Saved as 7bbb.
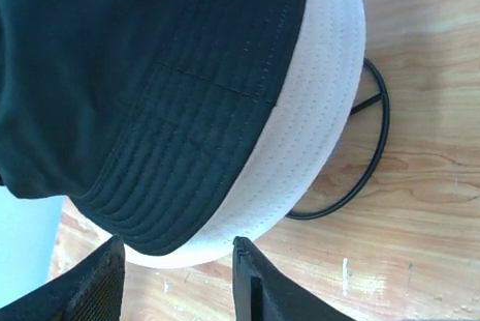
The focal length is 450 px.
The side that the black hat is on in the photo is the left.
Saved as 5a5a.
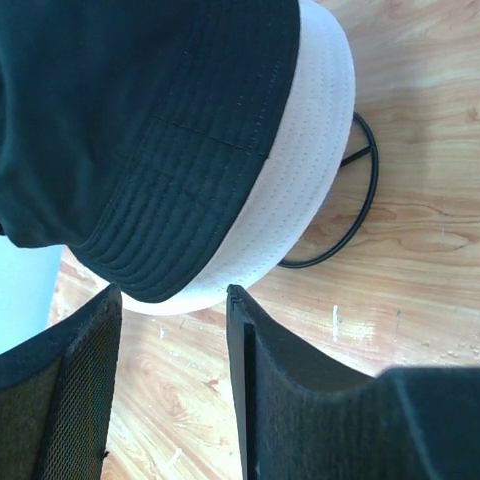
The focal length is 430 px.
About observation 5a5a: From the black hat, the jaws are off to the right as seen in the photo.
